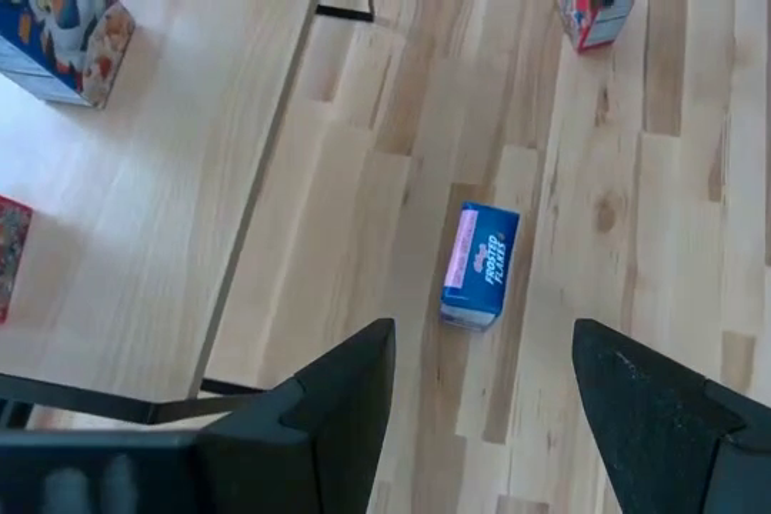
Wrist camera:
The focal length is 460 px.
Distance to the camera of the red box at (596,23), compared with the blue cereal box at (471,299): farther.
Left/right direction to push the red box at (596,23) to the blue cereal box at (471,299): left.
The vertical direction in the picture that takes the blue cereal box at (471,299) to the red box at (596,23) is up.
